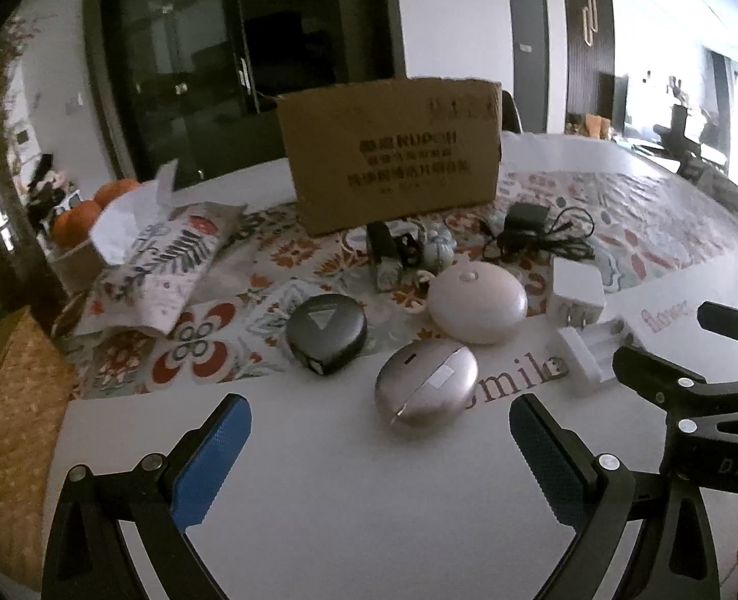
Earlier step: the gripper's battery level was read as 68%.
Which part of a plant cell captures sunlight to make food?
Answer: The chloroplast
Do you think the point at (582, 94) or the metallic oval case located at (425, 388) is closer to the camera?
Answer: Looks like the metallic oval case located at (425, 388).
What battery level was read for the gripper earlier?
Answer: 68%
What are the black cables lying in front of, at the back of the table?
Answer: A cardboard box
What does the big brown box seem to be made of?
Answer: Cardboard
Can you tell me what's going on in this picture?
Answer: Black gripper fingers with blue pads reach over a table with a patterned cover, which holds a few rounded gadgets, white and black plugs and cables, a cardboard box and a tissue pack.
